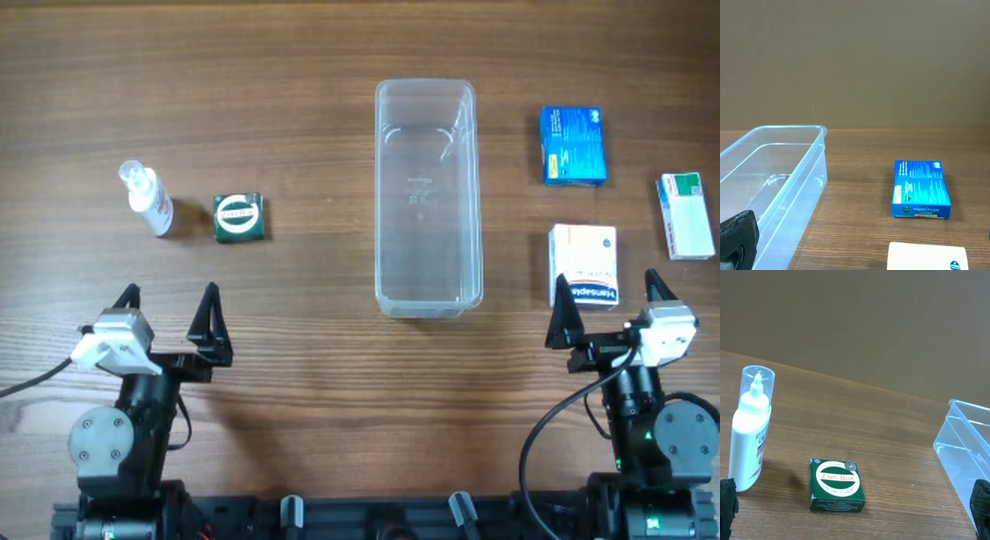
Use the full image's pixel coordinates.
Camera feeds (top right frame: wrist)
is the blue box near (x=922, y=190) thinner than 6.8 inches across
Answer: yes
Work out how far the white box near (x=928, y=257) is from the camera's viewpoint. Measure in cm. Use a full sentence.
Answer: In camera coordinates, the white box near (x=928, y=257) has a depth of 24.3 centimetres.
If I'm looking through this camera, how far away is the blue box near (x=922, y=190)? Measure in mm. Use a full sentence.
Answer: From the viewpoint of this photo, the blue box near (x=922, y=190) is 361 millimetres away.
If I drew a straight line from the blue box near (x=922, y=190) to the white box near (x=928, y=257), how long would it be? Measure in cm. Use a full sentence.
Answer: From the blue box near (x=922, y=190) to the white box near (x=928, y=257) it is 12.5 centimetres.
